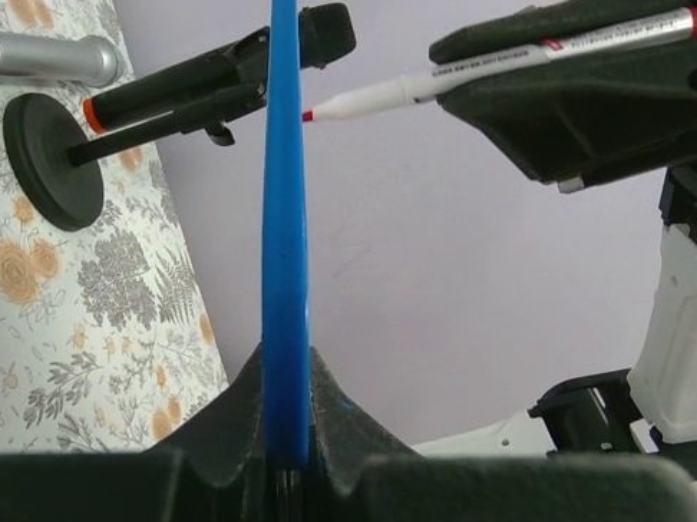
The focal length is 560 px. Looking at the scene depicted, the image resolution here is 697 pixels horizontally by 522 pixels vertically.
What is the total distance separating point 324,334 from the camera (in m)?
0.796

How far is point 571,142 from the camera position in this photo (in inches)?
8.64

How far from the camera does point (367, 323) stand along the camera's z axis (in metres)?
0.792

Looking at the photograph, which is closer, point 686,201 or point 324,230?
point 686,201

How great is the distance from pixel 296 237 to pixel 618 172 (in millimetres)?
186

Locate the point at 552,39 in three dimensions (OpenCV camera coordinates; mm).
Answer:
(64, -69, 185)

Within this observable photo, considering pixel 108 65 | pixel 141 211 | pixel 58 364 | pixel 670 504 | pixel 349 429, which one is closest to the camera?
pixel 670 504

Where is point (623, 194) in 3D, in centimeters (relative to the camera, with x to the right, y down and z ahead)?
(35.3, -8.5, 76.3)

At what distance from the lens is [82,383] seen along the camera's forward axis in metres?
0.408

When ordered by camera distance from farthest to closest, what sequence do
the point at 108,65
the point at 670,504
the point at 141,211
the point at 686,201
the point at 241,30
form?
the point at 241,30, the point at 141,211, the point at 108,65, the point at 686,201, the point at 670,504

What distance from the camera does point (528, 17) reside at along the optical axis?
0.181 m

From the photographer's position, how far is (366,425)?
0.089m

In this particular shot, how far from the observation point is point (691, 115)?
0.204 meters

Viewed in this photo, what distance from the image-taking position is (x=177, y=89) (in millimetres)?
469

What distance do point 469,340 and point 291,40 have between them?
71.6 centimetres

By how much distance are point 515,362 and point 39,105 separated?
65.4 centimetres

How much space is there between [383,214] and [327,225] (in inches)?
3.05

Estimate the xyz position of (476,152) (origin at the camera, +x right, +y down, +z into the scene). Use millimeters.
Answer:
(167, -141, 764)

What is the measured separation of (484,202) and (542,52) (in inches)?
23.58

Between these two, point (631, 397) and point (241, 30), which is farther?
point (241, 30)

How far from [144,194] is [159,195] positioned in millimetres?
54

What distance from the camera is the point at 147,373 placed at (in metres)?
0.518

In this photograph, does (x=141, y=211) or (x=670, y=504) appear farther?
(x=141, y=211)
